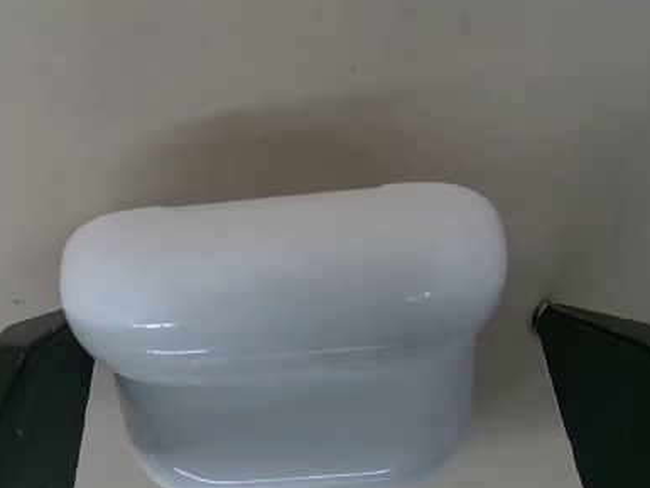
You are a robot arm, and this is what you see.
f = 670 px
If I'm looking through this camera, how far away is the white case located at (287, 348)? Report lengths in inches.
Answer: 3.1 inches
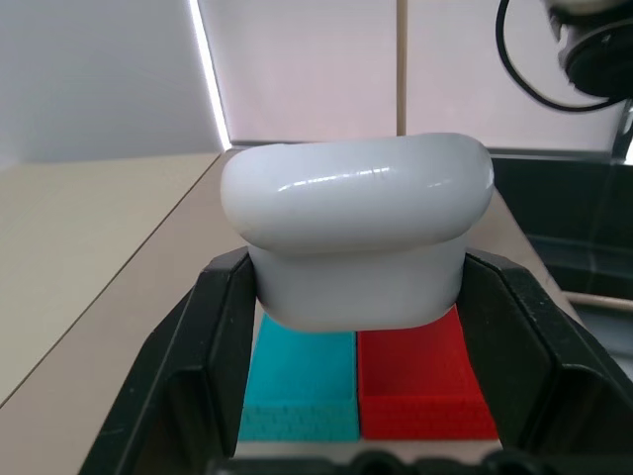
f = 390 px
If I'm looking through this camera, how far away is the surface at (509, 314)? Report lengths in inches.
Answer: 2.8 inches
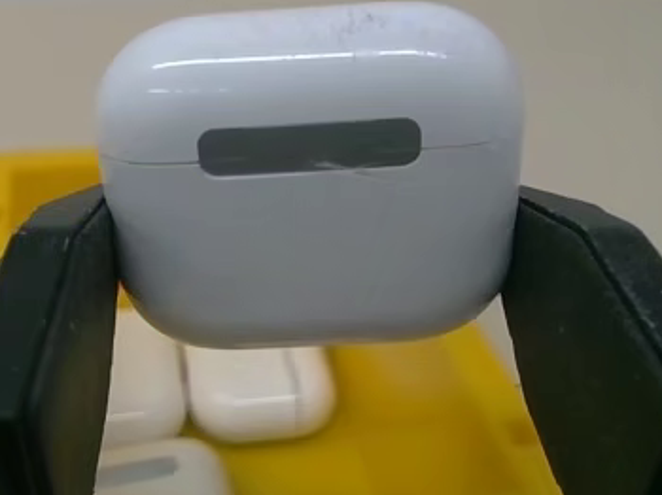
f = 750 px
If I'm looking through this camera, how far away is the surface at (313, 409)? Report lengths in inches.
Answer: 8.8 inches
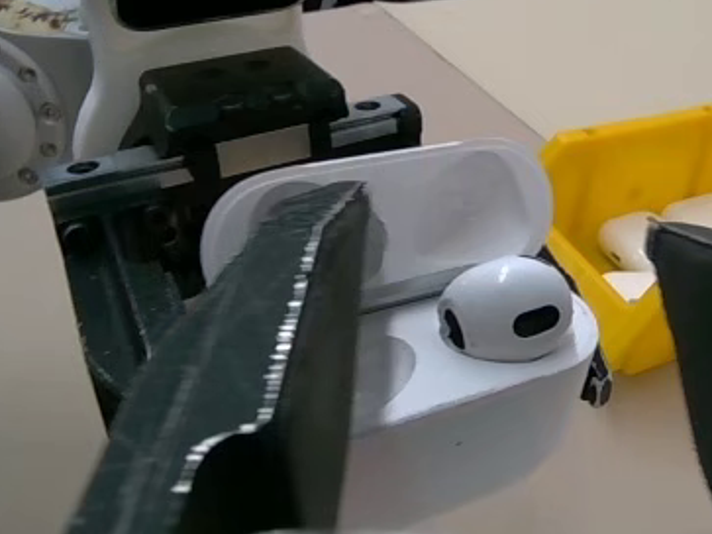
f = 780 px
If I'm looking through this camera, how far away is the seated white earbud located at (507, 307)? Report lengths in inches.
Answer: 4.3 inches
